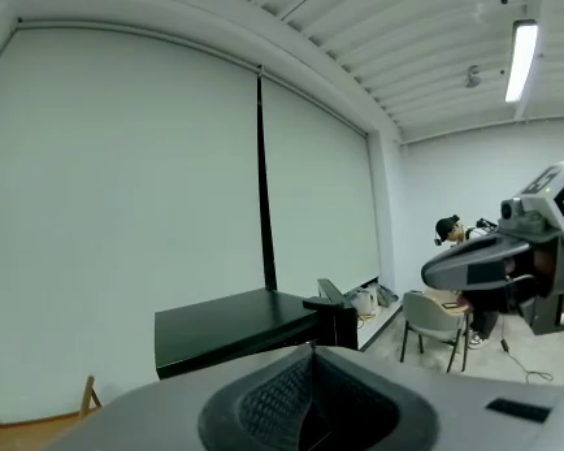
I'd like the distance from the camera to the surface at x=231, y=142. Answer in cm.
It's about 129.7 cm away.
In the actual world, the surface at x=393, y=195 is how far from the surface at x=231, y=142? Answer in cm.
Around 223.4 cm.
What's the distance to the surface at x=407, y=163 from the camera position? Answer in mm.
3025 mm.
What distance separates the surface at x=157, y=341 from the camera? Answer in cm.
Its depth is about 32.9 cm.
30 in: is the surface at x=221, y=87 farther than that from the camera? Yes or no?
Yes.
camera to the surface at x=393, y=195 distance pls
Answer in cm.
249.1 cm from the camera.
